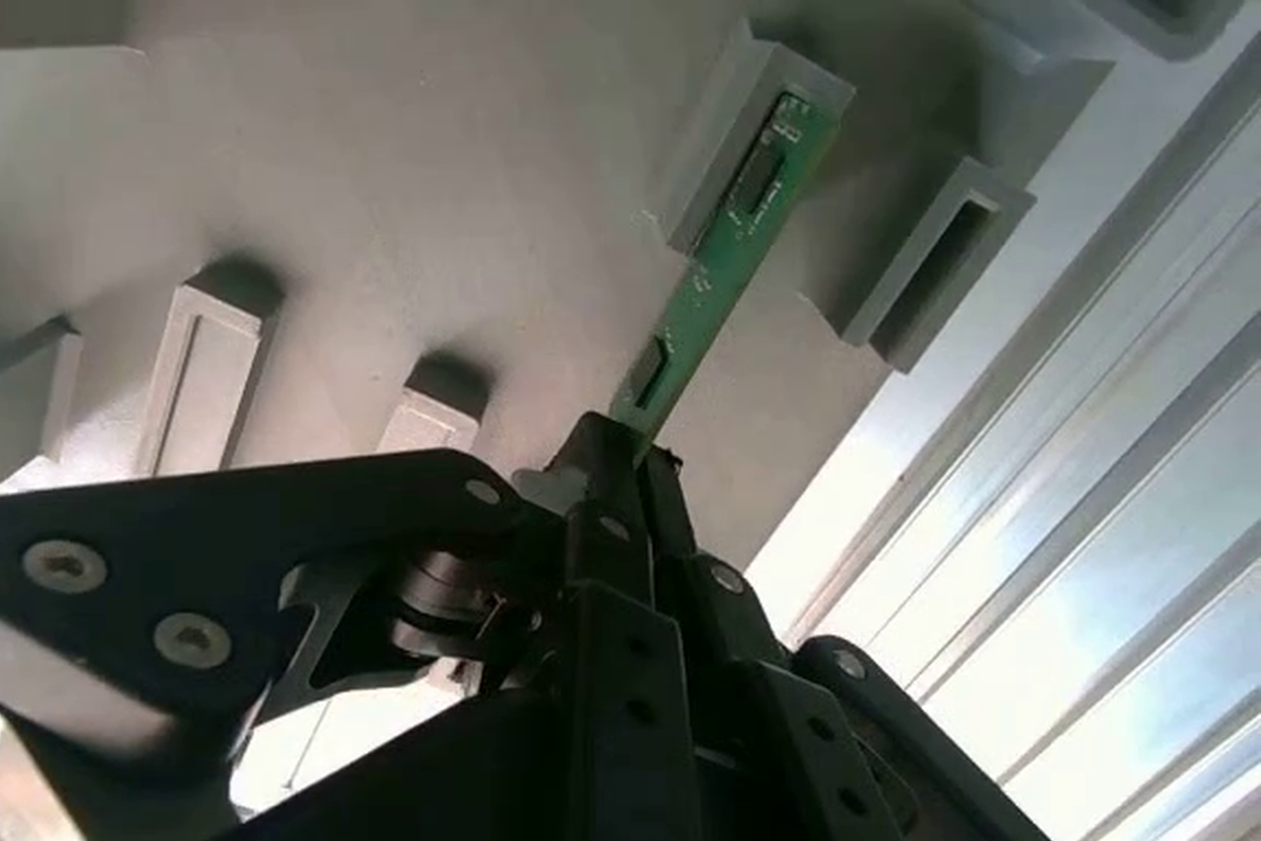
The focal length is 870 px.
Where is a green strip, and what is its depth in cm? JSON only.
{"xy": [795, 136], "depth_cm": 13.9}
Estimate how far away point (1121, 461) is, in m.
0.195
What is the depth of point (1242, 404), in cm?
18.6
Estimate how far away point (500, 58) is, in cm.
15.5
